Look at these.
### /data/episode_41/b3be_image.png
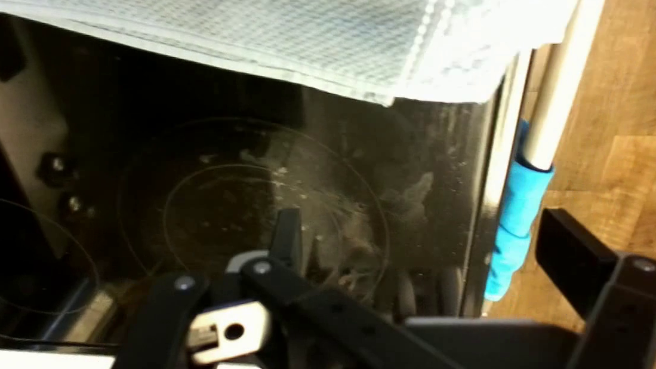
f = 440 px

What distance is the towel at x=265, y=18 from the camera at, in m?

Roughly 0.254 m from the viewpoint.

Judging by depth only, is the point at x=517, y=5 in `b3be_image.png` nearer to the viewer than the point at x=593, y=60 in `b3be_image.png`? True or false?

True

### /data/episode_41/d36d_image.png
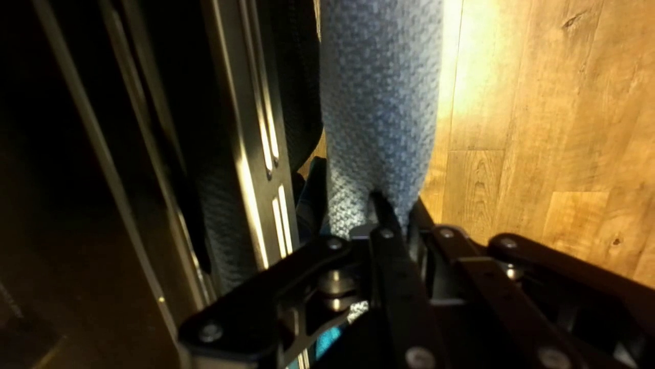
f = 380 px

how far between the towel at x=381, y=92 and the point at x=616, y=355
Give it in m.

They're about 0.104 m apart.

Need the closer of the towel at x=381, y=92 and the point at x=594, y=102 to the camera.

The towel at x=381, y=92.

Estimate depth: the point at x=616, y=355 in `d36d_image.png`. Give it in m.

That's 0.092 m.

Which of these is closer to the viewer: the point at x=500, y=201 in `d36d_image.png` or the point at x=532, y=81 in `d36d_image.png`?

The point at x=532, y=81 in `d36d_image.png` is closer to the camera.

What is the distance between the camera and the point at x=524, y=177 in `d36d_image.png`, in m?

1.079 m or so.

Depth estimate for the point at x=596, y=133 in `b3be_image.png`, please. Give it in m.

Estimated at 1.230 m.

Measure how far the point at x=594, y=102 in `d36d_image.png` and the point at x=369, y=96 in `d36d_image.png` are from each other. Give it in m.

1.056 m

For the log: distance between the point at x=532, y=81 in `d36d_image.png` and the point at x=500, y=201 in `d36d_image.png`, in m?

The distance is about 0.359 m.

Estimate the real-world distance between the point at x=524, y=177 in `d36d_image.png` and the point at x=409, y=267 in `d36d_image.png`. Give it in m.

Close to 1.115 m.

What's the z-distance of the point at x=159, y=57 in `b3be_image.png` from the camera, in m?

Roughly 0.294 m.

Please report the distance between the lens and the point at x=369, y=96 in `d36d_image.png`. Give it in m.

Roughly 0.143 m.

